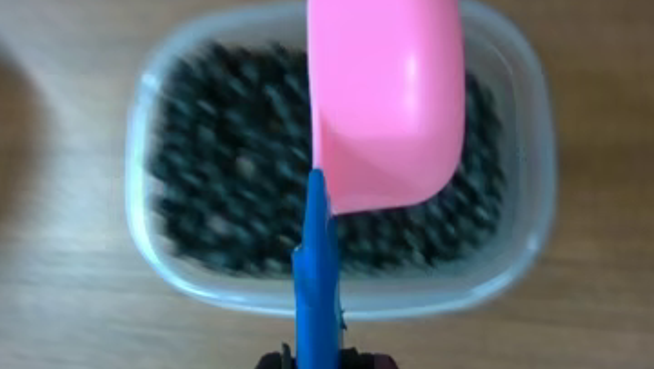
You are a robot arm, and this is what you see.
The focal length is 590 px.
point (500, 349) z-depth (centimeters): 26.9
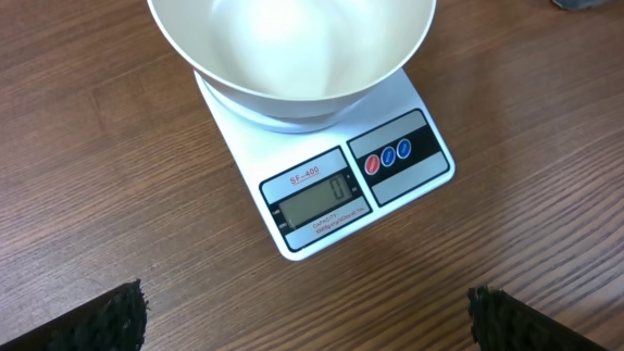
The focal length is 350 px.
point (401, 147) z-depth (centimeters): 26.9
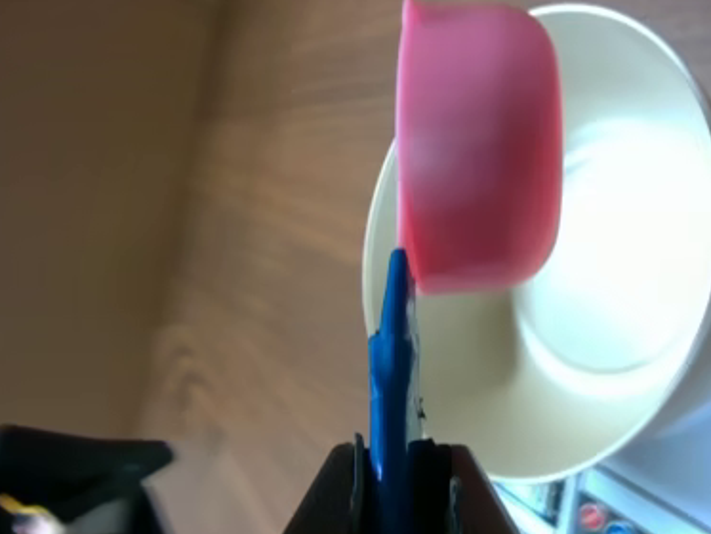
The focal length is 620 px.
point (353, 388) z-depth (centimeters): 47.3
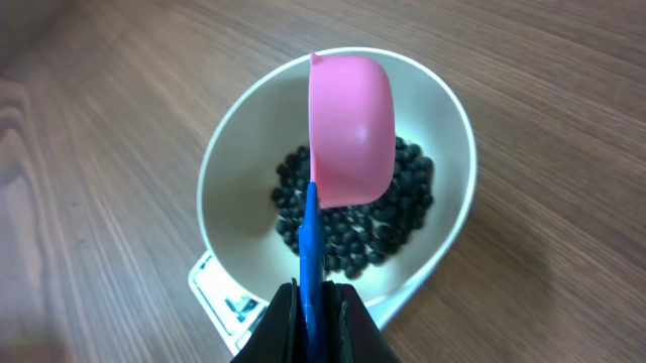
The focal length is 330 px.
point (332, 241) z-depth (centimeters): 23.0
